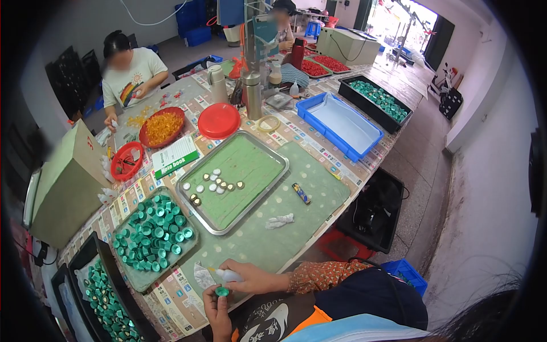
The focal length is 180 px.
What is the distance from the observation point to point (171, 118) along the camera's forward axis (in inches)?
26.51

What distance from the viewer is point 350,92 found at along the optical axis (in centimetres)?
87.7

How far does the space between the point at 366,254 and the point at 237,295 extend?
743mm

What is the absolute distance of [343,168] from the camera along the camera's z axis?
0.635m

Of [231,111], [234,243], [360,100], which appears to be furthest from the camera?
[360,100]

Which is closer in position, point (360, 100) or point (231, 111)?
point (231, 111)

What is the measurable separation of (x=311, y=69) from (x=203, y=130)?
86.1 centimetres

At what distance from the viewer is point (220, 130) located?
680 mm

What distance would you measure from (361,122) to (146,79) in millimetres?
1361

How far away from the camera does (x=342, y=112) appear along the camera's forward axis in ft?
2.645

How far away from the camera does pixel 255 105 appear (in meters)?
0.690

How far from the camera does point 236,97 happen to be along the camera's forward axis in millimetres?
741

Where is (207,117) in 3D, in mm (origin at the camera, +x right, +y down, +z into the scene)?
(-286, -228, 680)

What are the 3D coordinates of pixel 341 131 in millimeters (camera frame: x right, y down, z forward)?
(308, -185, 762)

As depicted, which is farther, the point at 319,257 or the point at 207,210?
the point at 319,257

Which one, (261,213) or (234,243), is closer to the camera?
(234,243)

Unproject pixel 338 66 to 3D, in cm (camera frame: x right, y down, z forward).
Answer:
(51.7, -85.5, 118.4)

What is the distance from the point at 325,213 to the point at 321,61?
50.21 inches

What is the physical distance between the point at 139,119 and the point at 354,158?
110.0 centimetres

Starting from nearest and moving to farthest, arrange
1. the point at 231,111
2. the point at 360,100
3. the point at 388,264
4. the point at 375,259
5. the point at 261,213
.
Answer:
the point at 261,213
the point at 231,111
the point at 360,100
the point at 388,264
the point at 375,259

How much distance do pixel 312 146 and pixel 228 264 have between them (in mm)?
516

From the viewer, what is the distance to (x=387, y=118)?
756mm

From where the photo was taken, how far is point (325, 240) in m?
1.173
